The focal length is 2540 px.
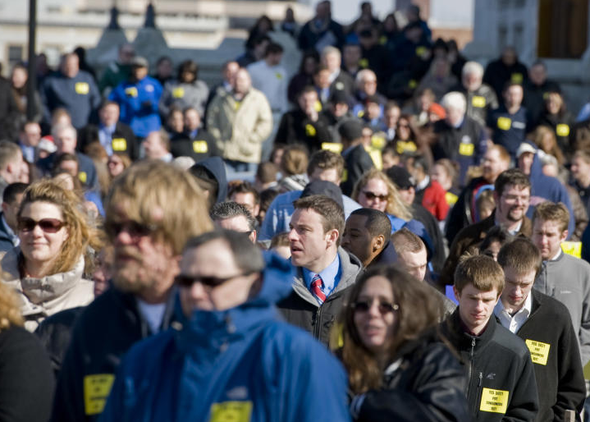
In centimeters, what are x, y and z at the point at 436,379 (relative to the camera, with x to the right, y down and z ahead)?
(44, 52, 788)

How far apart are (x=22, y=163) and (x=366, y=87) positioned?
10.2 m

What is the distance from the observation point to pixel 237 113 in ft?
99.3

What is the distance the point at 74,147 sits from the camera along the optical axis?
84.8 feet

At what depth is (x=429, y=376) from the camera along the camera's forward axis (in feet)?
25.9

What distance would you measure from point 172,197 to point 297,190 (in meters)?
11.4

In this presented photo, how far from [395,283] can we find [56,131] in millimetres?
17895

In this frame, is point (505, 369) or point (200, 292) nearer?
point (200, 292)

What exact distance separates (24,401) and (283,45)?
3848 centimetres

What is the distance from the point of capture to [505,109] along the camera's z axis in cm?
3319

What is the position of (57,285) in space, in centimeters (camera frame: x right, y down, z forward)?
(-100, 31, 1074)

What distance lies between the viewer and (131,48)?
120ft

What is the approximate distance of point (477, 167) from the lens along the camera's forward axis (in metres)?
23.1

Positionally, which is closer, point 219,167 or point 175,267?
point 175,267

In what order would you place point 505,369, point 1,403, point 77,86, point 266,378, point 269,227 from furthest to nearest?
point 77,86 → point 269,227 → point 505,369 → point 1,403 → point 266,378

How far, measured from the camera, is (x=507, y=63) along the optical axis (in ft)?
127

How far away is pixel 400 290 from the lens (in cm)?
802

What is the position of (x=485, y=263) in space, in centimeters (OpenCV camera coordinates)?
(86, 24, 1152)

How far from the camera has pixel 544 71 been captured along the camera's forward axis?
3778cm

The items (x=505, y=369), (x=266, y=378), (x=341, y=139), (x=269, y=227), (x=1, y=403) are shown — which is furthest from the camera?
(x=341, y=139)

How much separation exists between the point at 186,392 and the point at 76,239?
4.39 meters

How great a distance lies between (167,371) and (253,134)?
23.7 meters

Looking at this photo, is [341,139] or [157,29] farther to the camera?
[157,29]
